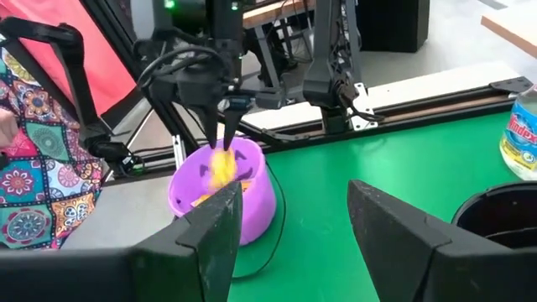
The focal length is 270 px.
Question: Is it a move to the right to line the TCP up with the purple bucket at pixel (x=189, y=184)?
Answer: No.

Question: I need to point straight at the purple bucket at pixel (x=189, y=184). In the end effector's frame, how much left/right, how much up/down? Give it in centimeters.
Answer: It's 16.0 centimeters to the left and 18.8 centimeters down in the gripper's frame.

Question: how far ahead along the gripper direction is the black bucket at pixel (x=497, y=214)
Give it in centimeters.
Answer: 16.5 centimeters along the approach axis.

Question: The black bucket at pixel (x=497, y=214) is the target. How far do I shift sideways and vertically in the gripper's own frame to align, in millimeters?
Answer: Aligning the claw with the black bucket at pixel (x=497, y=214) in the end effector's frame takes 248 millimeters to the right and 121 millimeters down.

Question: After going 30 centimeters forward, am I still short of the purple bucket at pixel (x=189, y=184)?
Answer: Yes.

